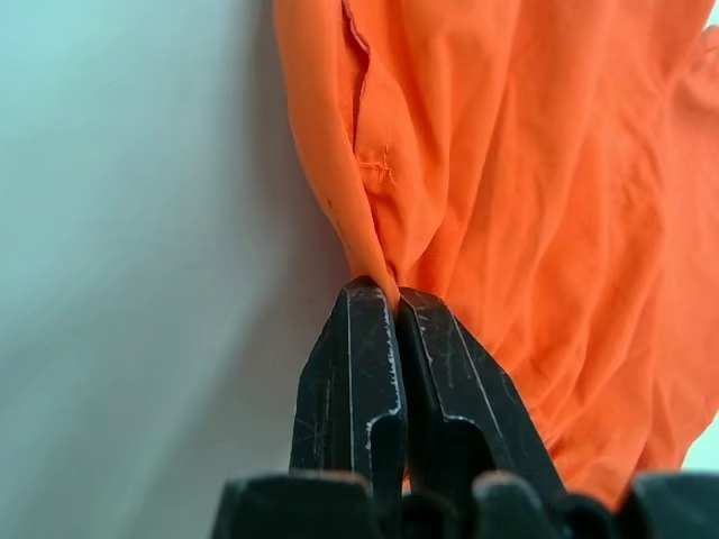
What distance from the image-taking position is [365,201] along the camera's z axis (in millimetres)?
86

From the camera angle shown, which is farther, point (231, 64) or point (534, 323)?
point (534, 323)

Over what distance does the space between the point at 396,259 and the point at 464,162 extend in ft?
0.120

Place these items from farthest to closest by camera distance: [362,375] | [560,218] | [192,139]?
[560,218] → [192,139] → [362,375]

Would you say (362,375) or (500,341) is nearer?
(362,375)

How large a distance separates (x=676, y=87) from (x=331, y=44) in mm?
165

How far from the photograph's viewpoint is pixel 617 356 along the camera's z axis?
163mm

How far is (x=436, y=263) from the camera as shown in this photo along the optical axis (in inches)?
4.29

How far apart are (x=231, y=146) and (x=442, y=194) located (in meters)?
0.050

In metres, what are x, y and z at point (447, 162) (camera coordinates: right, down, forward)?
(0.022, -0.025, 0.106)

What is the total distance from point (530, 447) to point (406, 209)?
0.171ft

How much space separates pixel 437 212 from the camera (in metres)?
0.104

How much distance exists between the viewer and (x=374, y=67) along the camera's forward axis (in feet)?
0.300

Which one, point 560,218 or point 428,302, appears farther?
point 560,218

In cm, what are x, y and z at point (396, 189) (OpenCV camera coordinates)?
(0.9, -1.6, 9.2)

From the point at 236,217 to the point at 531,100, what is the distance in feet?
0.290

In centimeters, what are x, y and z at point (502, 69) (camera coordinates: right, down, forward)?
(3.8, -5.1, 11.3)

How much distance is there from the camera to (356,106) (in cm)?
9.0

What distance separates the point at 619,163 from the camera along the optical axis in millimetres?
159

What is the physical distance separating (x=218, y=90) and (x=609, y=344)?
153 millimetres

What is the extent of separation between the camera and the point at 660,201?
0.562 feet

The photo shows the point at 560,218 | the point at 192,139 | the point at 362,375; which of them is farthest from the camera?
the point at 560,218

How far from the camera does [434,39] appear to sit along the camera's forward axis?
0.327 ft
